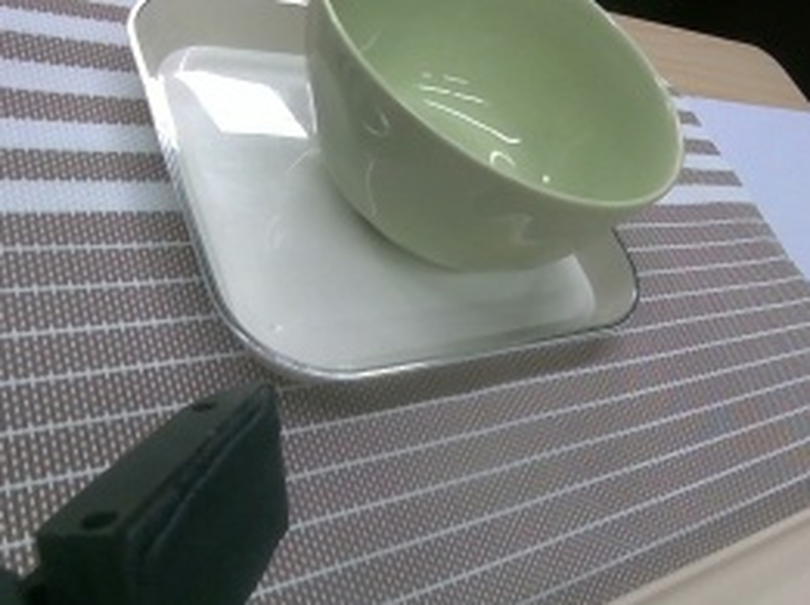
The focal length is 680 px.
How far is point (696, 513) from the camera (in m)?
0.231
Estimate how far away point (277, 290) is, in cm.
19.6
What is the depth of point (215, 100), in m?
0.221
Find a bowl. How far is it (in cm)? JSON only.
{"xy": [504, 147], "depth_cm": 26.1}
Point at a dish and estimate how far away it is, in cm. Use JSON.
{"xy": [342, 311], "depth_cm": 20.3}
